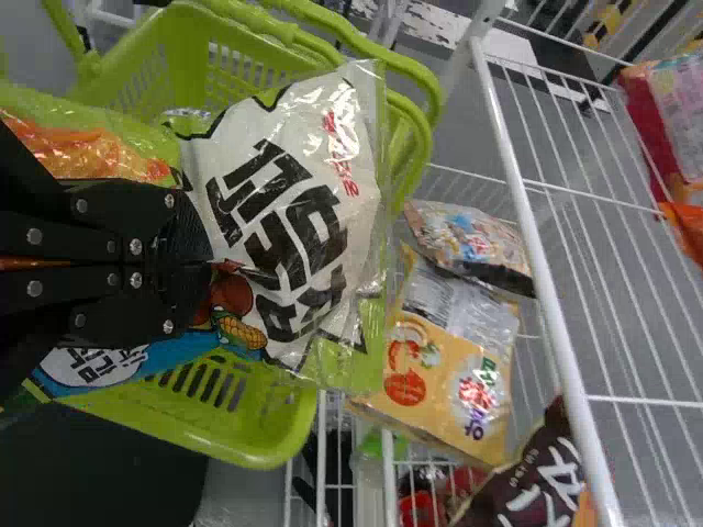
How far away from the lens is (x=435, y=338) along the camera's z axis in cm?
47.4

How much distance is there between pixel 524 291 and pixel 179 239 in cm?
49.9

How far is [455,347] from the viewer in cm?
47.7

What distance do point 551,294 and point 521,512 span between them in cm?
23.0

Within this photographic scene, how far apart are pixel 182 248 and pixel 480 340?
0.413 meters

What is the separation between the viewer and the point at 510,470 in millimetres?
417

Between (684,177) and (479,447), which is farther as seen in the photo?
(479,447)

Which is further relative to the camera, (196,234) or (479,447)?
(479,447)

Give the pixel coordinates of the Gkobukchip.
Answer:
[288, 202]

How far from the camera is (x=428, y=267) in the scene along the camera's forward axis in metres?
0.535

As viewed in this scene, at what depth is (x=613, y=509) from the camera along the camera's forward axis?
8.10 inches

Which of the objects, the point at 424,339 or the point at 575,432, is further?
the point at 424,339

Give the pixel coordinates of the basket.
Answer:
(280, 440)

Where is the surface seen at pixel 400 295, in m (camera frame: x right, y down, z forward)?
(0.051, 0.041, 0.502)

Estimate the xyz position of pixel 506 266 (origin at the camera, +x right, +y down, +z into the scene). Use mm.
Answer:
(185, 7, 530)

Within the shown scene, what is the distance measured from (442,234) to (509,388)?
0.194 metres

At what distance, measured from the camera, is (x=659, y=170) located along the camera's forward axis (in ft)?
1.305

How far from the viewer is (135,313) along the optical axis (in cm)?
12.9

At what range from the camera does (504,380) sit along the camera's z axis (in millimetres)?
484
